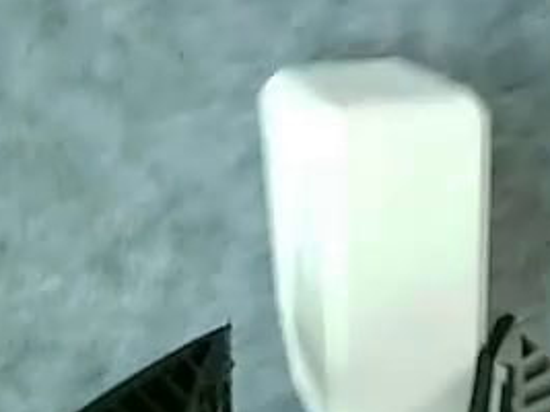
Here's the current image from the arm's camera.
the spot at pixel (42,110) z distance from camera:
15cm.
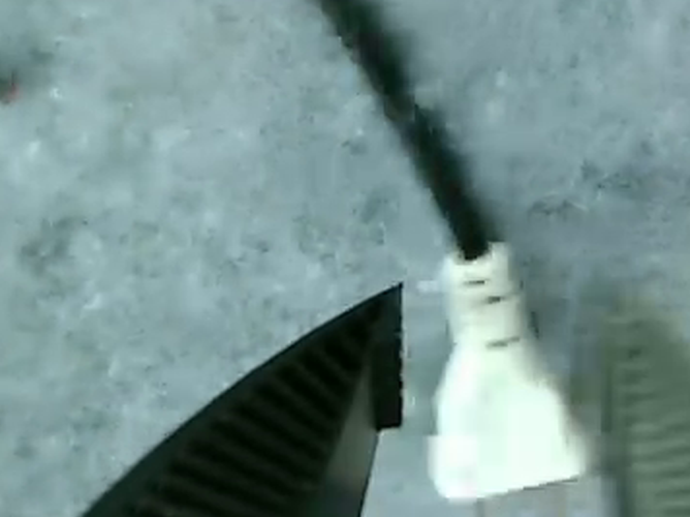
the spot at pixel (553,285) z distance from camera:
14cm.
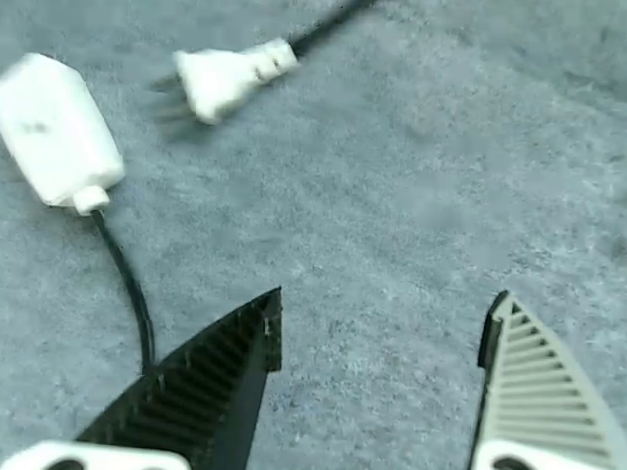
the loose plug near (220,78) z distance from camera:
17cm.
